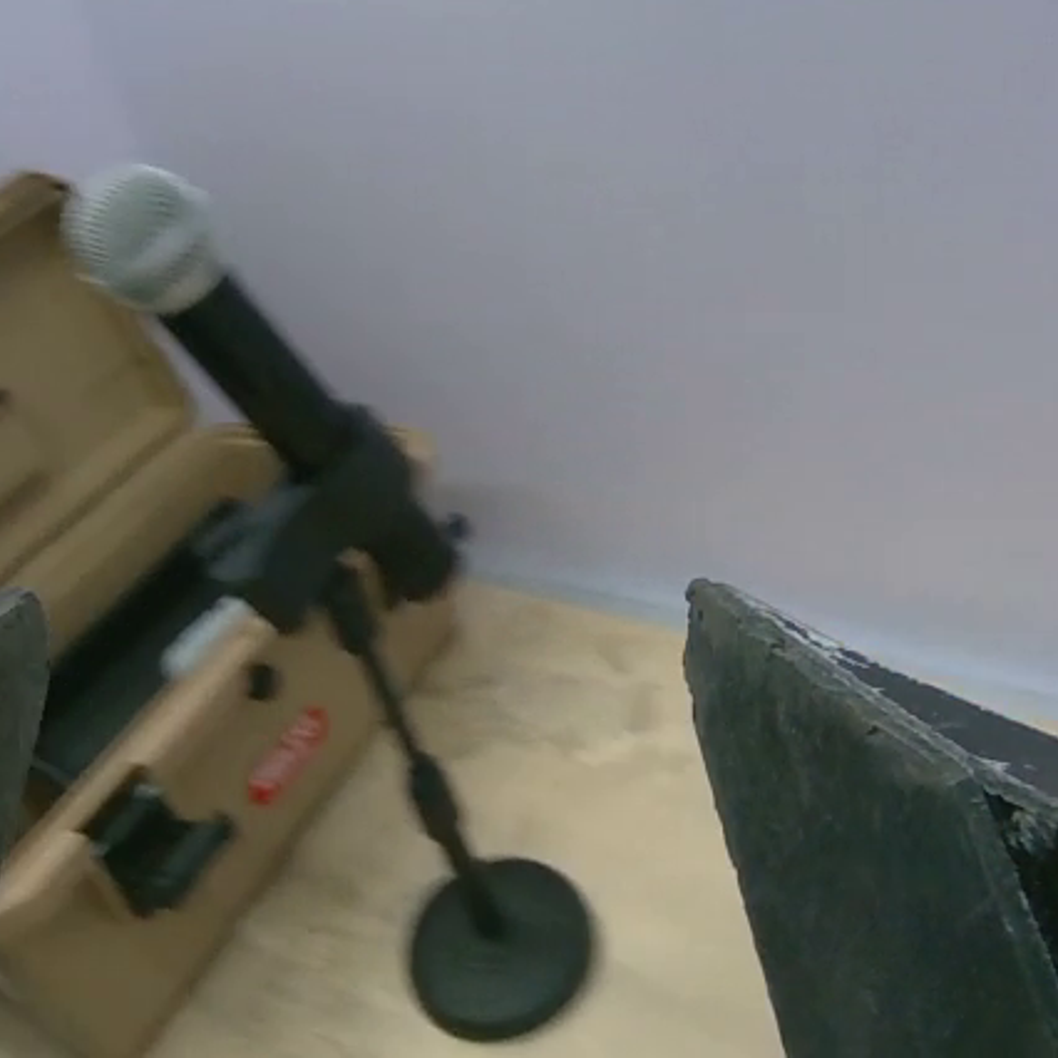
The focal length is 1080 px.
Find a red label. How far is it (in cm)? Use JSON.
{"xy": [299, 741], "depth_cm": 71.4}
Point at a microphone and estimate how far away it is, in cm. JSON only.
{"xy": [140, 212], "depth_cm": 38.3}
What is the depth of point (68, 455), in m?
0.866
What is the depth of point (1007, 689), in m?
0.640
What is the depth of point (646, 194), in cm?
61.3
